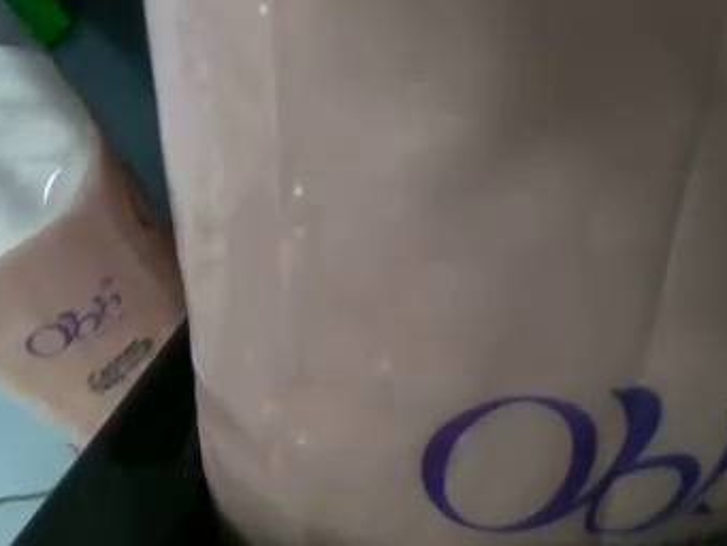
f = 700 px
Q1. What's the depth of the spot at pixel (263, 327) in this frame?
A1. 68 millimetres

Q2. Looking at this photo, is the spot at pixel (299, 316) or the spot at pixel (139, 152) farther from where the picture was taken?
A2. the spot at pixel (139, 152)

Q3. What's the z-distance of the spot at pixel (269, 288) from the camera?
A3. 66 millimetres

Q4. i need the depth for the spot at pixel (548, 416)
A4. 61 millimetres

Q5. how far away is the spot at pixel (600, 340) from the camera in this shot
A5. 59 millimetres

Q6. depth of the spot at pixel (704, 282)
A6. 56 millimetres

